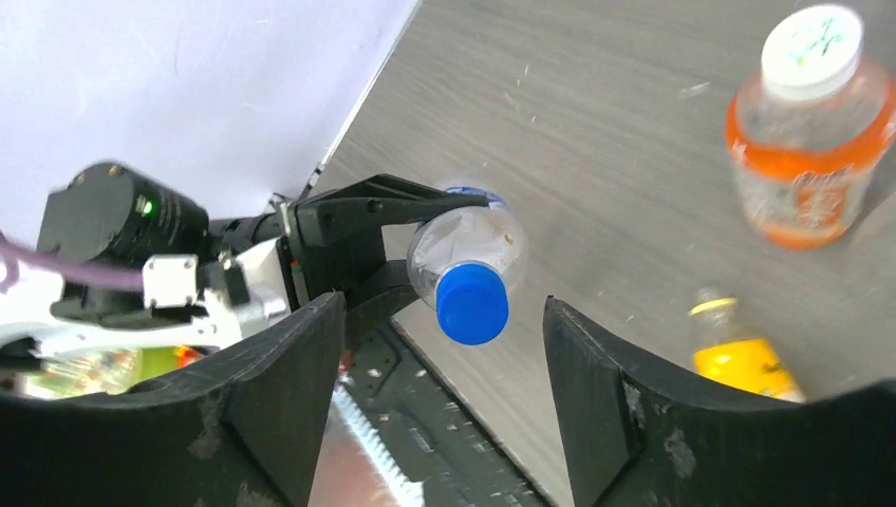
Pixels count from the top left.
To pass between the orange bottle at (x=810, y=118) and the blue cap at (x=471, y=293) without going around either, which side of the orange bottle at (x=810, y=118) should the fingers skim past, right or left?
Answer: Left
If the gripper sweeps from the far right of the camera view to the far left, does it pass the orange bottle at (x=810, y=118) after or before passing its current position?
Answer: Before
